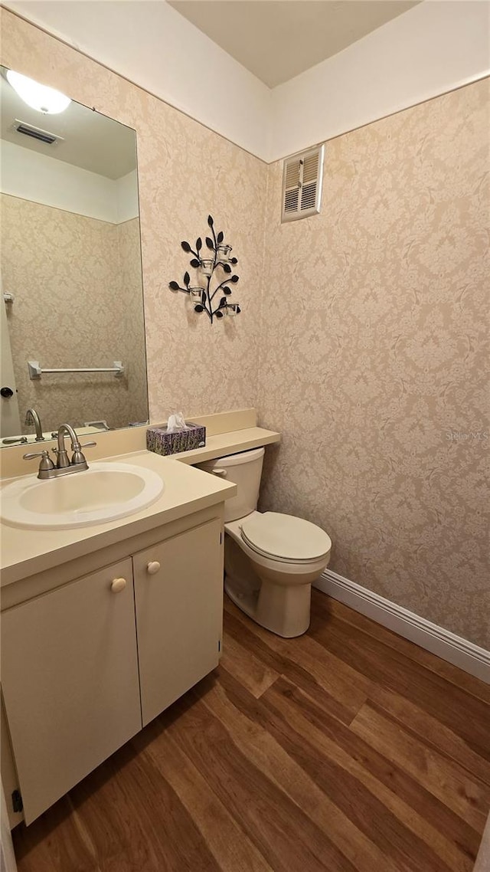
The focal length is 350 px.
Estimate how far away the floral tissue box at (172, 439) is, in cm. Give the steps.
Edge pixels: (146, 442), (206, 436)
Actual span ≈ 25.2 cm
Span in the image = √((206 - 146)² + (442 - 436)²) = 60 px
Distance = focal length × actual span / span in the image = 350 × 25.2 / 60 = 147.0 cm
